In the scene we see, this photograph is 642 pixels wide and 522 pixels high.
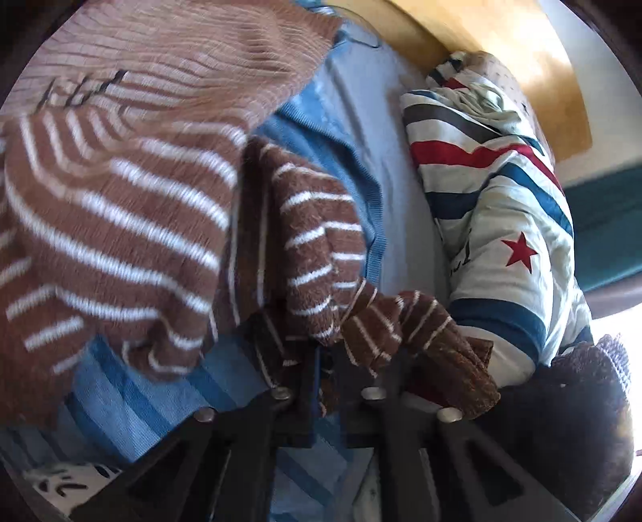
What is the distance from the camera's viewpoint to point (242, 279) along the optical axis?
0.325ft

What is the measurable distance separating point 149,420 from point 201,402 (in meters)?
0.032

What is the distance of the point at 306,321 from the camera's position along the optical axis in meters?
0.095

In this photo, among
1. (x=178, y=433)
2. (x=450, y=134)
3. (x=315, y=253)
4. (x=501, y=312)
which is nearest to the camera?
(x=178, y=433)

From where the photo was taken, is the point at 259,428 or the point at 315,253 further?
the point at 315,253

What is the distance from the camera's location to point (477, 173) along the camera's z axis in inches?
9.82

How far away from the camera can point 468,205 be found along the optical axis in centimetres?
25.4

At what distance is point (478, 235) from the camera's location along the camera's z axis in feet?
0.749

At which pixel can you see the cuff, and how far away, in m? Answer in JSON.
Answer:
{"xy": [458, 361], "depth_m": 0.122}

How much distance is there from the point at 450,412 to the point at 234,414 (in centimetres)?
6.9

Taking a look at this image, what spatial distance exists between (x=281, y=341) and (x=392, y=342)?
0.054 m

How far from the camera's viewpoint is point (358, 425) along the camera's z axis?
2.63 inches

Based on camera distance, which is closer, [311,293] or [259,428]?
[259,428]

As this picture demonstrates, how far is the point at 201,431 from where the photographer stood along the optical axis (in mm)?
58

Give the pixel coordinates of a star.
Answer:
(520, 252)

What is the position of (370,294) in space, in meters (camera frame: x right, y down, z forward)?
(0.025, 0.007, 0.126)

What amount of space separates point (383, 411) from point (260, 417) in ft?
0.125

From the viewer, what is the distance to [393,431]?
5.9cm

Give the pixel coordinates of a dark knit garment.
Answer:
(582,402)

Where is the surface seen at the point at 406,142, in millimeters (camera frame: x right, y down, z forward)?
(116, -191, 290)
